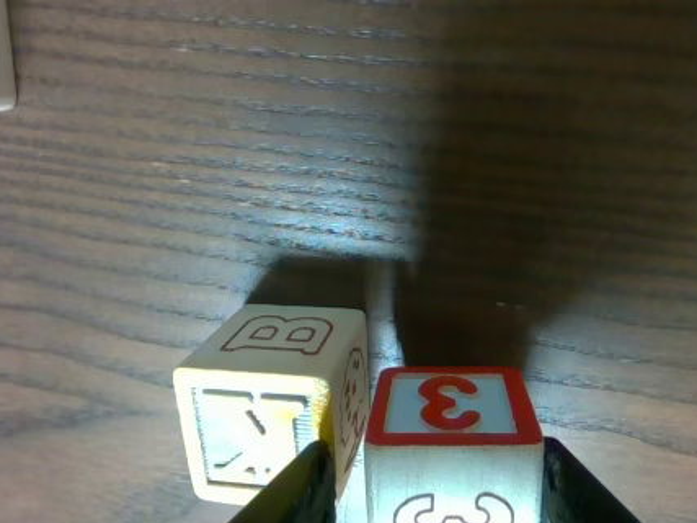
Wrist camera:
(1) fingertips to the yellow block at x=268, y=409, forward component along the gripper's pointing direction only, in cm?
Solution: 0.7 centimetres
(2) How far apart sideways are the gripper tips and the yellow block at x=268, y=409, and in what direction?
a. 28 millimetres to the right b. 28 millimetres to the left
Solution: b
